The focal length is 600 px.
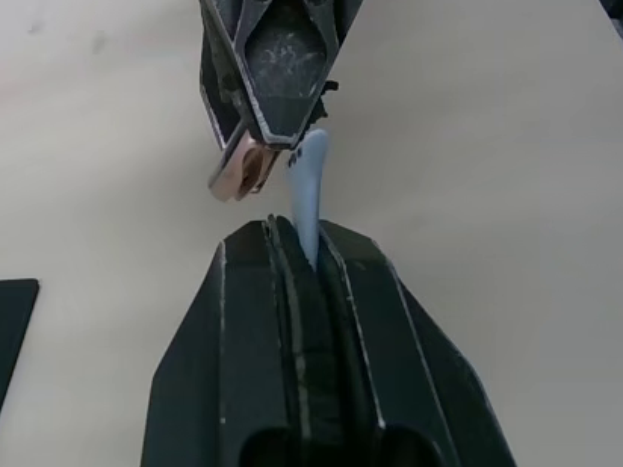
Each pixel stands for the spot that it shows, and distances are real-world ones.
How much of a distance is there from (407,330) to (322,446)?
0.053ft

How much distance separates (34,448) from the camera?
0.181m

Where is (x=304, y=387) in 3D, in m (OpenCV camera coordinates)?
(-0.001, 0.016, 0.063)

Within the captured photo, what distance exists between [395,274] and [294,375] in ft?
0.066

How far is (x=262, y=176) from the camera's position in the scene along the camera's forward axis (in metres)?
0.098

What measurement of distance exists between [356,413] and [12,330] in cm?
17.6

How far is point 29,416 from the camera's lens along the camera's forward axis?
18.6 cm

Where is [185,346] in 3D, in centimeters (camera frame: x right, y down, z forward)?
(-1.5, 1.3, 6.7)

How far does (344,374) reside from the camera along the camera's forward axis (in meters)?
0.065

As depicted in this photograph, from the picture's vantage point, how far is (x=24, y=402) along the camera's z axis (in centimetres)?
18.8

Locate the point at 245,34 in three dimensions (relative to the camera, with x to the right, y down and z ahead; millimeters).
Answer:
(-10, -31, 89)

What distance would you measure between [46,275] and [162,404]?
0.168 m

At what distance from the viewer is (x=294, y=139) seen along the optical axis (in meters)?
0.086

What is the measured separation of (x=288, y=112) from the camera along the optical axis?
0.087m

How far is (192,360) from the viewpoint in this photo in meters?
0.065

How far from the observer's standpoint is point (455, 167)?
18.5 cm

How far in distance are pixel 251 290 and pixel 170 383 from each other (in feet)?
0.045
